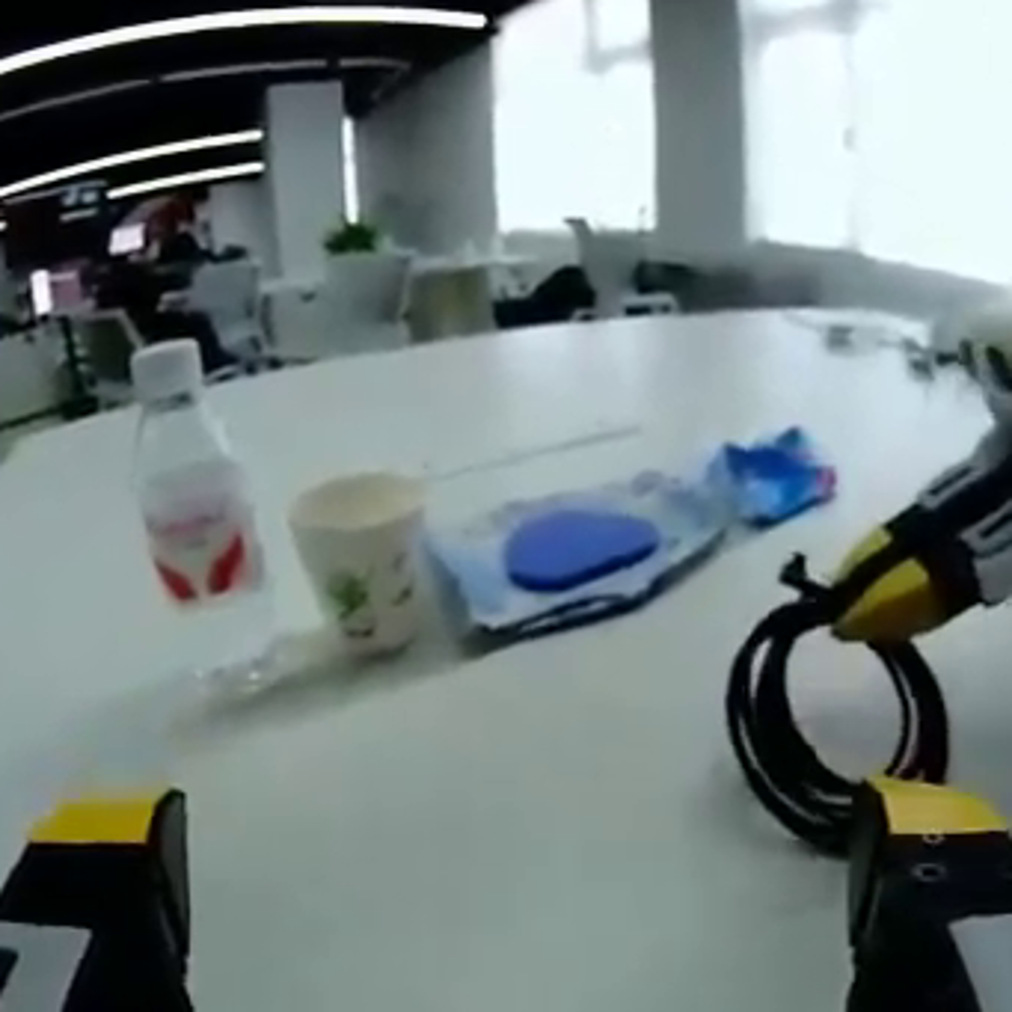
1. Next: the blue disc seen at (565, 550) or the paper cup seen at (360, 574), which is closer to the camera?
The paper cup.
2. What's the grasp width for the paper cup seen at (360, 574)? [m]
0.057 m.
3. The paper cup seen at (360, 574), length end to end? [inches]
3.7 in.
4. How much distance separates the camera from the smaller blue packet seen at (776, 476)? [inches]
19.3 in.
